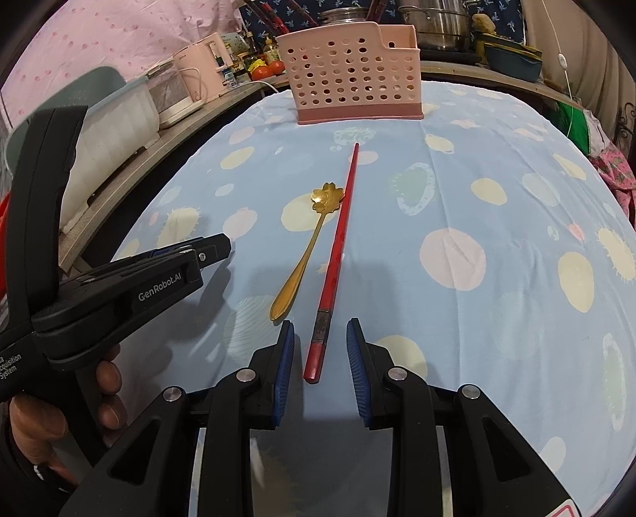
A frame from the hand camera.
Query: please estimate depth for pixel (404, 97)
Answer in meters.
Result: 0.257m
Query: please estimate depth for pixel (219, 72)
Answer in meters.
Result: 0.588m
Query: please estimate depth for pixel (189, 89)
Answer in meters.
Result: 0.576m
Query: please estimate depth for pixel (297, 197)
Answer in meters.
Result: 0.210m
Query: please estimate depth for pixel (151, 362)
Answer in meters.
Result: 0.139m
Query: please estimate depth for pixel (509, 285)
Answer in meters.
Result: 0.117m
